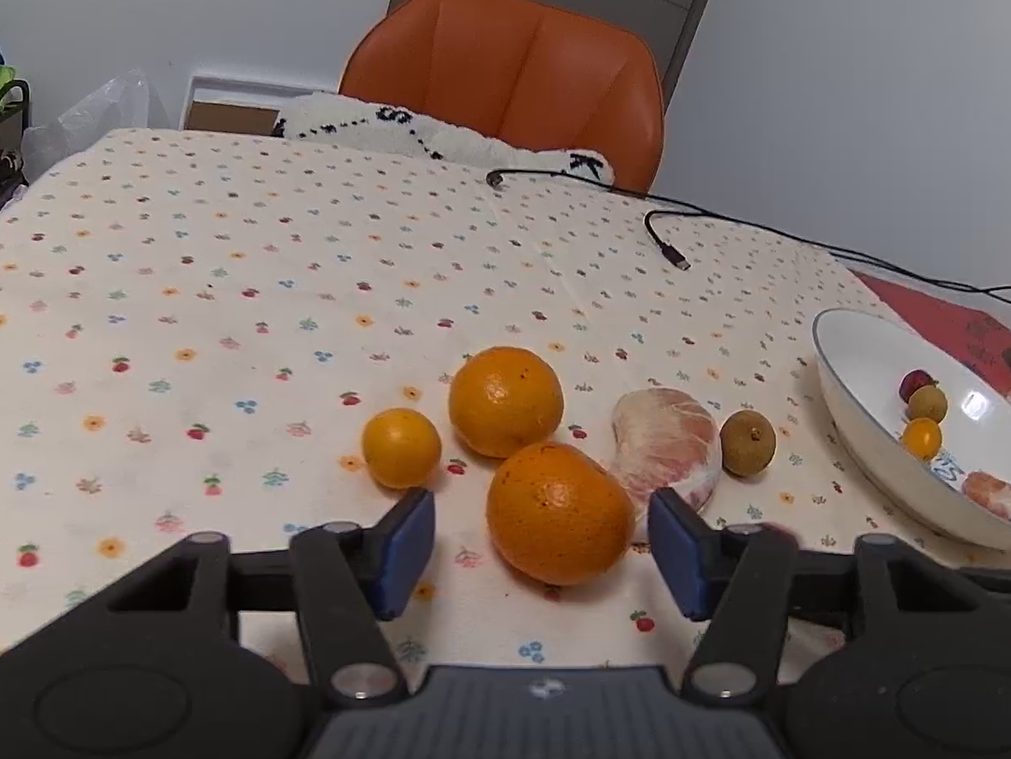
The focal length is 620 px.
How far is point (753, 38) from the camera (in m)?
1.415
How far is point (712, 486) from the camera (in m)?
0.213
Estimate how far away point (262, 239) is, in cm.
28.9
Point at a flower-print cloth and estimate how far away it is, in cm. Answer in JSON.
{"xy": [221, 300], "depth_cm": 23.4}
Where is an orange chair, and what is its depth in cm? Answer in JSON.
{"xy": [510, 77], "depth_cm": 86.5}
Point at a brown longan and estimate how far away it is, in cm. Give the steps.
Pixel: (747, 442)
Endpoints: (748, 410), (748, 480)
Size in pixels = 480 - 410 = 70 px
Real size ≈ 2.9 cm
Depth = focal length × real size / size in pixels = 620 × 2.9 / 70 = 25.7 cm
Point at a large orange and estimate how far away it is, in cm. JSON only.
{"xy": [559, 514], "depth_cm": 15.4}
